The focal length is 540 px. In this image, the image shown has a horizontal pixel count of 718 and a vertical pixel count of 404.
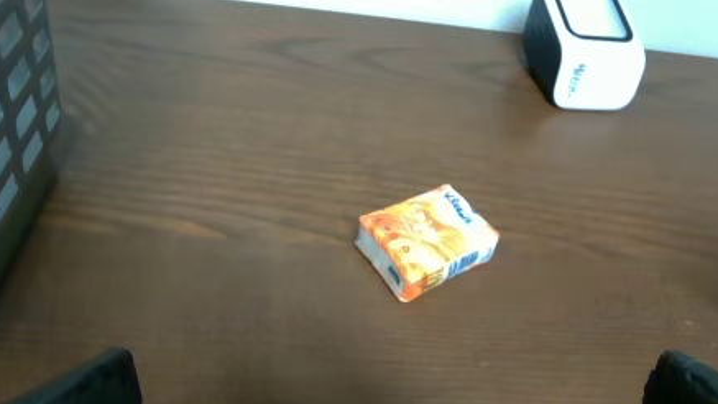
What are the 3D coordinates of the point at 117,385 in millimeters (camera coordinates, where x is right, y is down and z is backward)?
(-40, 30, -90)

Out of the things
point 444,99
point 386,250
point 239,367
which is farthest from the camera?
point 444,99

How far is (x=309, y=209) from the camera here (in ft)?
1.172

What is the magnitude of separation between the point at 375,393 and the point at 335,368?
24mm

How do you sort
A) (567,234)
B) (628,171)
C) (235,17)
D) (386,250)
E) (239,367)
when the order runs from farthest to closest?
(235,17) > (628,171) > (567,234) > (386,250) > (239,367)

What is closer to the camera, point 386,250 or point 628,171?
point 386,250

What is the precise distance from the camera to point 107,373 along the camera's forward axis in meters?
0.087

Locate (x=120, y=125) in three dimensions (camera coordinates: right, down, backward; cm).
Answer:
(-17.2, -5.5, -39.4)

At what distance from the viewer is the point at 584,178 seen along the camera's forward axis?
0.423 meters

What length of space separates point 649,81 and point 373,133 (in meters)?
0.341

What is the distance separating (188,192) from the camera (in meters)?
0.354

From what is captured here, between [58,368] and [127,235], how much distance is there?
3.39 inches

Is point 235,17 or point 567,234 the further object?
point 235,17

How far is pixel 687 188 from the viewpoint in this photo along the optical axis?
0.432 meters

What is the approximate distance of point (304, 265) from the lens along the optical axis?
32.3 cm

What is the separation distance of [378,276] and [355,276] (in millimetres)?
14

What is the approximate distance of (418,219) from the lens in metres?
0.324

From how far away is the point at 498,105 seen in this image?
0.484 m

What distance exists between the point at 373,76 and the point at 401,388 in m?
0.302

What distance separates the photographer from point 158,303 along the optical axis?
293 millimetres

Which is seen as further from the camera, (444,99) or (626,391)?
(444,99)

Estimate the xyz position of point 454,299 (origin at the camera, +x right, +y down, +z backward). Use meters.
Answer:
(0.058, 0.059, -0.319)

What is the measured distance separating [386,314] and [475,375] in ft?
0.192
